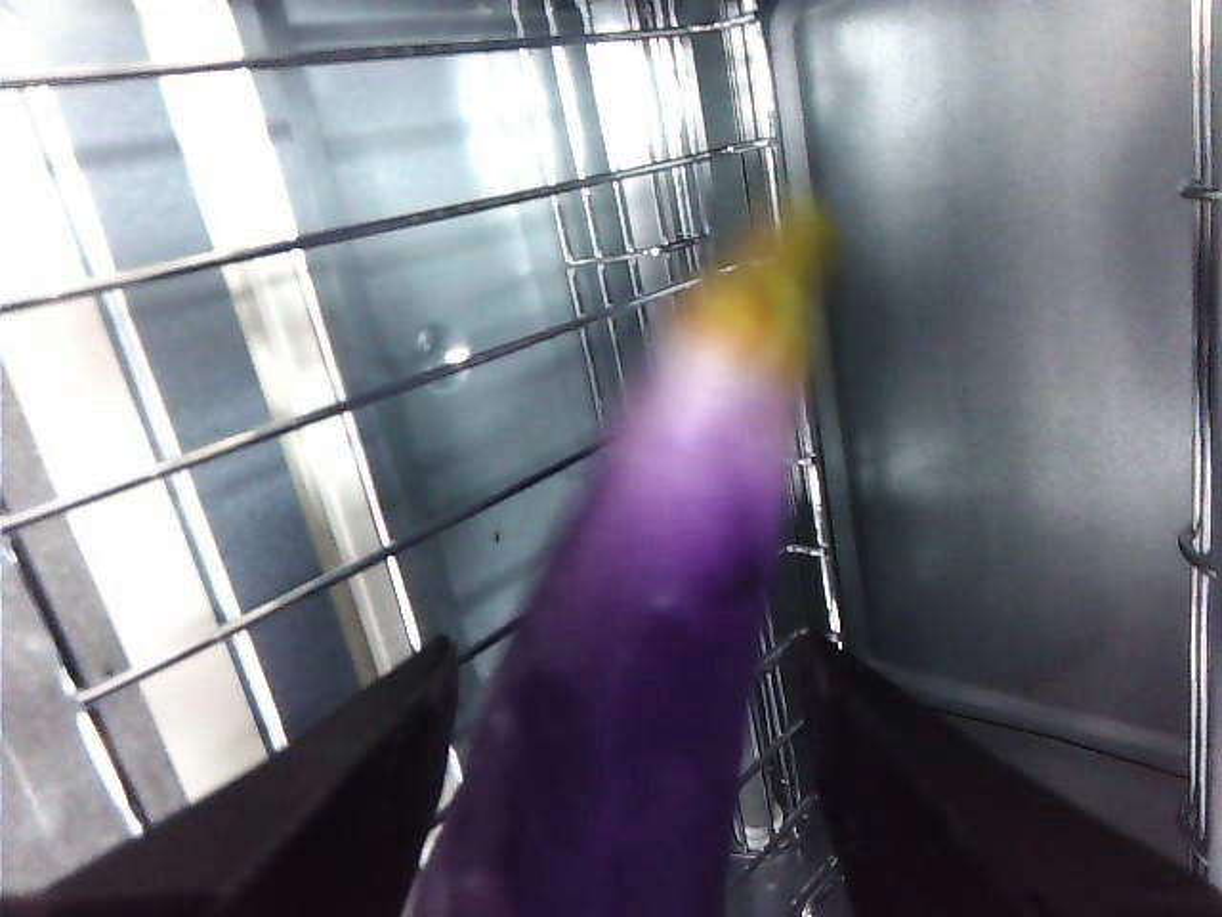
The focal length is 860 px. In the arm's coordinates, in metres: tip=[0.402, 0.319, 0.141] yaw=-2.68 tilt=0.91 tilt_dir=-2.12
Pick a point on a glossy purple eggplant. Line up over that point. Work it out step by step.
Glossy purple eggplant: pixel (640, 669)
Spot straight below the gripper: (633, 662)
Offset right in the picture ≈ 0.000 m
Offset up in the picture ≈ -0.001 m
Picture right, in the arm's axes = (cos(yaw), sin(yaw)) = (cos(-2.68), sin(-2.68)) = (-0.895, -0.445)
Picture up, in the arm's axes = (-sin(yaw), cos(yaw)) = (0.445, -0.895)
Move = offset right × picture right + offset up × picture up = 0.000 × (-0.895, -0.445) + (-0.001) × (0.445, -0.895) = (0.000, 0.001) m
Goal = tip + move = (0.402, 0.319) + (0.000, 0.001) = (0.402, 0.320) m
Length of the move = √(0.000² + 0.001²) = 0.001 m
Lined up before the move (within 0.02 m)? 0.001 < 0.02, so yes
